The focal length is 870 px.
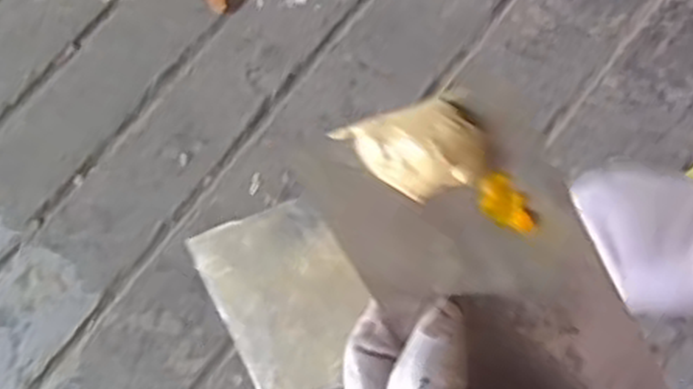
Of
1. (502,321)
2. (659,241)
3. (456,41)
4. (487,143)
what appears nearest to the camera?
(487,143)

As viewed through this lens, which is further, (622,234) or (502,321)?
(622,234)

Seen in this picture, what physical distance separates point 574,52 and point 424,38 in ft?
0.494

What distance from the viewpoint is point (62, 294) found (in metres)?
0.867

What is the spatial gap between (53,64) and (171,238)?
258mm

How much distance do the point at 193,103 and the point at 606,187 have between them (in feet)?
1.835

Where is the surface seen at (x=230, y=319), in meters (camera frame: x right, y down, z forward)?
(-0.046, 0.050, 0.354)

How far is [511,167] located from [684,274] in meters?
0.181

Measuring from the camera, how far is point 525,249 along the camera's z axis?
287mm

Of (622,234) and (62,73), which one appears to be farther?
(62,73)

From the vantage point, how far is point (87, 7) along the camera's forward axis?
0.990 meters

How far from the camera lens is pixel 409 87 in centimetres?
86.7

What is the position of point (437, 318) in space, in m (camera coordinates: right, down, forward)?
(0.030, 0.041, 0.284)

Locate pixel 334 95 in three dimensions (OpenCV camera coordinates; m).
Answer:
(-0.011, -0.099, 0.882)

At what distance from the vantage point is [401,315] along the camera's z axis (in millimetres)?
301

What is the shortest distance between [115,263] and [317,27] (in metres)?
0.318

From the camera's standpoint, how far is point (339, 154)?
0.923 ft

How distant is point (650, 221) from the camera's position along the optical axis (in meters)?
0.429

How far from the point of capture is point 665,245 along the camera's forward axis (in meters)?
0.419

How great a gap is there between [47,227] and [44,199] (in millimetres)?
32

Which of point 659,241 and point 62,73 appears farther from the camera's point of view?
point 62,73

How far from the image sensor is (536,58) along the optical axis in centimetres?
85.9

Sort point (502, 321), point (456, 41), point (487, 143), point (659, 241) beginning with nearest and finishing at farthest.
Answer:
point (487, 143), point (502, 321), point (659, 241), point (456, 41)
